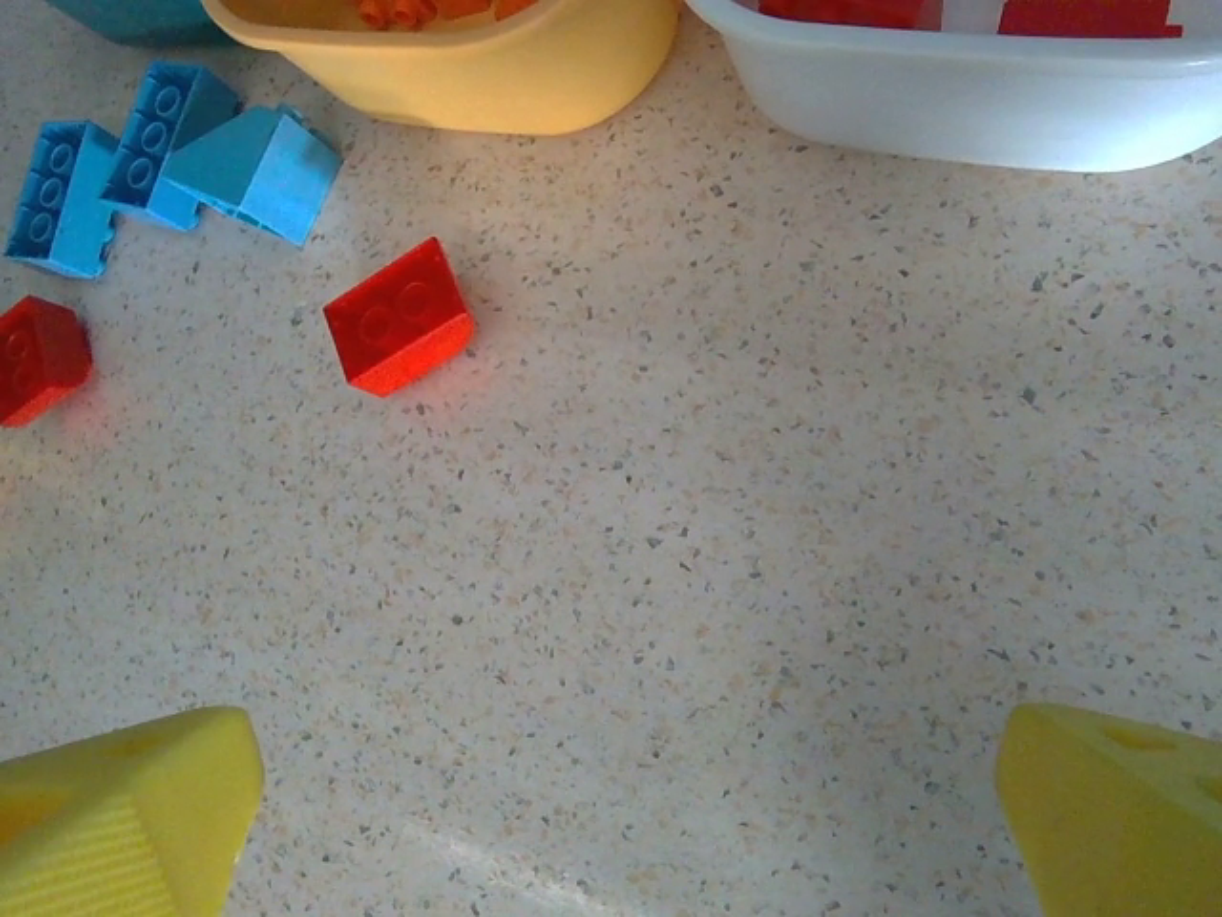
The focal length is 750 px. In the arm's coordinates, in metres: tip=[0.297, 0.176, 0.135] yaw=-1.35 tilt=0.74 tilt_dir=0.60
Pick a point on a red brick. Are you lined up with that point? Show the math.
Red brick: at (398, 316)
Where the gripper would land, going straight down: (768, 681)
Offset right in the picture ≈ -0.111 m
Offset up in the picture ≈ 0.116 m
Picture right, in the arm's axes = (cos(yaw), sin(yaw)) = (cos(-1.35), sin(-1.35)) = (0.219, -0.976)
Picture up, in the arm's axes = (-sin(yaw), cos(yaw)) = (0.976, 0.219)
Move = offset right · picture right + offset up · picture up = -0.111 · (0.219, -0.976) + 0.116 · (0.976, 0.219) = (0.089, 0.134) m
New position = tip + move = (0.297, 0.176) + (0.089, 0.134) = (0.386, 0.310) m
Distance to move = √(0.089² + 0.134²) = 0.161 m
Lined up (within 0.02 m)? 0.161 ≥ 0.02, so no
